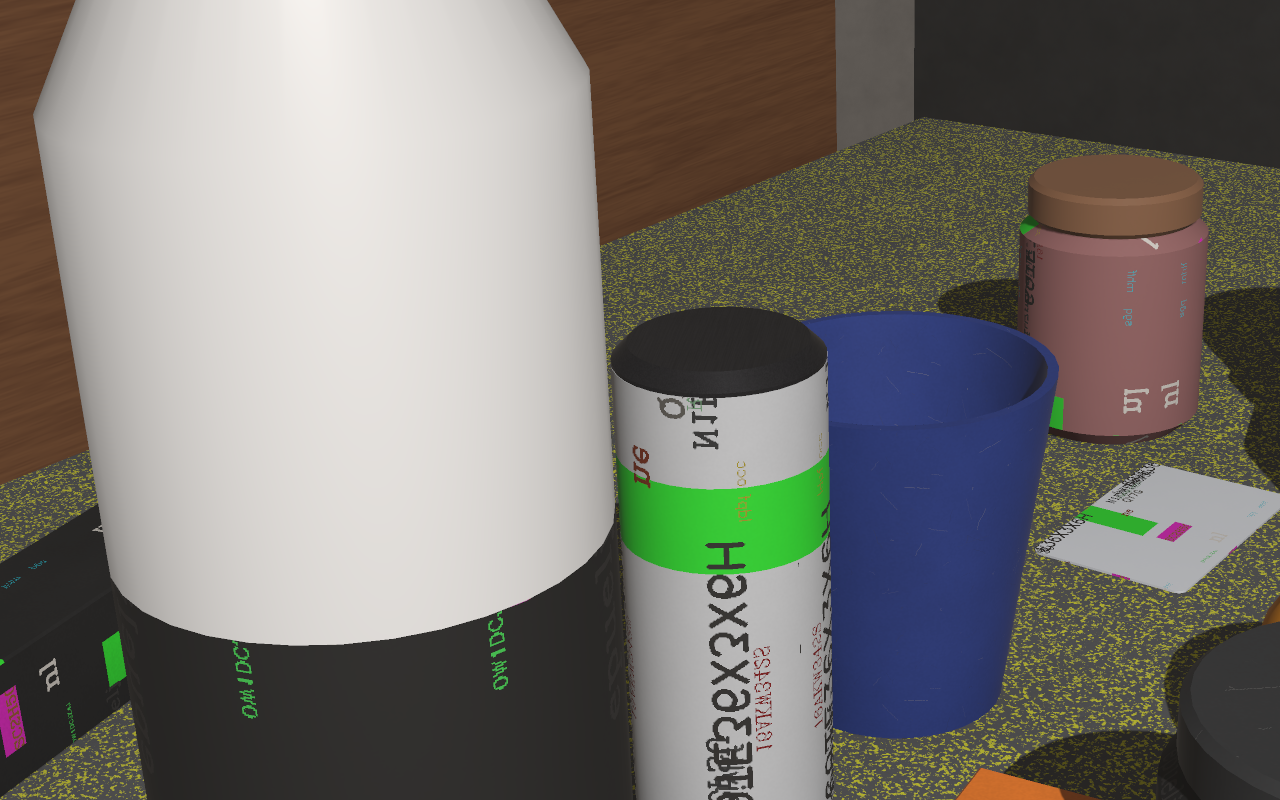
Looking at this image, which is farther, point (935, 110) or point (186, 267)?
point (935, 110)

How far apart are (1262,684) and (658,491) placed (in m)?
0.149

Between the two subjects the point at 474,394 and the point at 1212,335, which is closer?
the point at 474,394

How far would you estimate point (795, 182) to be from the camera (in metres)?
1.086

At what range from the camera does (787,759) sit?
504 mm

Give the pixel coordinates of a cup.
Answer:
(928,511)

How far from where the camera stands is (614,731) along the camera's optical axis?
35.0cm

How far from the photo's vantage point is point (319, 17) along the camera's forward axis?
0.282m

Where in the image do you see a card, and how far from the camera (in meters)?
(1162, 527), 0.675 meters

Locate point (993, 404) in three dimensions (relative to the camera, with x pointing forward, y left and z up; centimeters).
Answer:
(58.2, -10.3, -0.1)

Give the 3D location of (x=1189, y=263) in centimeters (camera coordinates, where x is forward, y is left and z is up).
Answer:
(71.8, -19.8, 4.9)

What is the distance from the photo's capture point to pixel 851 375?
597 mm

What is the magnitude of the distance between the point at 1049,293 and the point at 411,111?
1.575 feet

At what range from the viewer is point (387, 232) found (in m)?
0.286

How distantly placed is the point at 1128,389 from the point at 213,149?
508mm

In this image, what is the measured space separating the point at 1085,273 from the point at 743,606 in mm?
284

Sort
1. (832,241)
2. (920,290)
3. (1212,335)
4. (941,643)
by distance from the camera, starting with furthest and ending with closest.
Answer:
(832,241) → (920,290) → (1212,335) → (941,643)

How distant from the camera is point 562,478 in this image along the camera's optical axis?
0.320 metres

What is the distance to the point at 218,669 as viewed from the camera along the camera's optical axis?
1.032 ft
